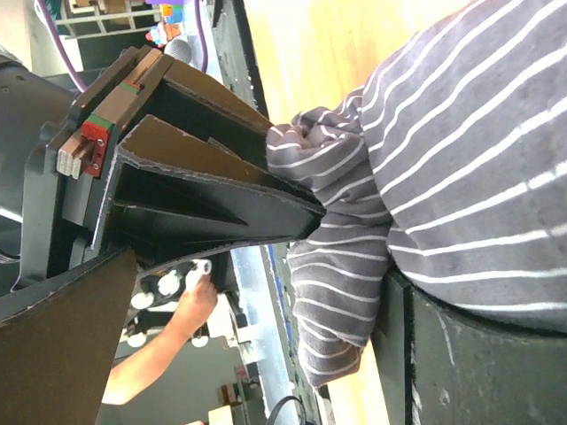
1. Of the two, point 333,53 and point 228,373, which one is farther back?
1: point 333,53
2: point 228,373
2
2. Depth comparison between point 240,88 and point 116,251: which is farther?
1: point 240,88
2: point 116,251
1
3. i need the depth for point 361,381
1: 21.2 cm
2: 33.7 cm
1
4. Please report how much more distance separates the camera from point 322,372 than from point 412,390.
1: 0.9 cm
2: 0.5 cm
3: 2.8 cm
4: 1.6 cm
3
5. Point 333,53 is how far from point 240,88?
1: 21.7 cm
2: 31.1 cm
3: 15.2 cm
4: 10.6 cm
1
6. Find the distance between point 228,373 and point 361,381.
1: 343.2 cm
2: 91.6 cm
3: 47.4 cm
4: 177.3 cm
1
